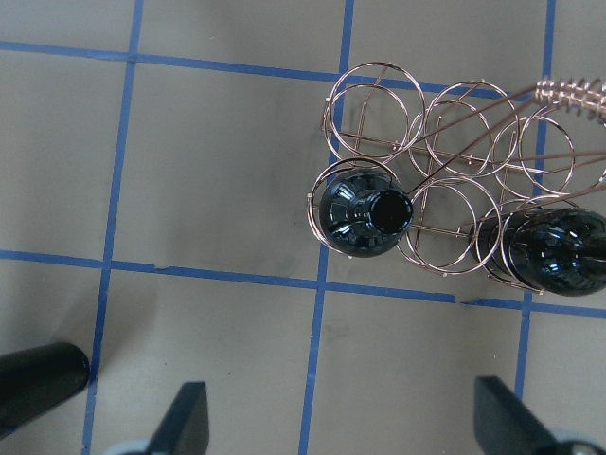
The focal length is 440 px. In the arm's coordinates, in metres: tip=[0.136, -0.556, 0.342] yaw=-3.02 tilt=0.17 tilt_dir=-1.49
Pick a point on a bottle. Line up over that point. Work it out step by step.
Bottle: at (365, 206)
Going straight down, the gripper lands at: (315, 301)
Offset right in the picture ≈ 0.025 m
Offset up in the picture ≈ 0.079 m
Picture right, in the arm's axes = (cos(yaw), sin(yaw)) = (cos(-3.02), sin(-3.02)) = (-0.993, -0.121)
Picture up, in the arm's axes = (-sin(yaw), cos(yaw)) = (0.121, -0.993)
Move = offset right * picture right + offset up * picture up = 0.025 * (-0.993, -0.121) + 0.079 * (0.121, -0.993) = (-0.015, -0.081) m
Goal = tip + move = (0.136, -0.556) + (-0.015, -0.081) = (0.121, -0.637) m
Length of the move = sqrt((-0.015)^2 + (-0.081)^2) = 0.082 m
Lined up before moving (within 0.02 m)? 0.082 >= 0.02, so no
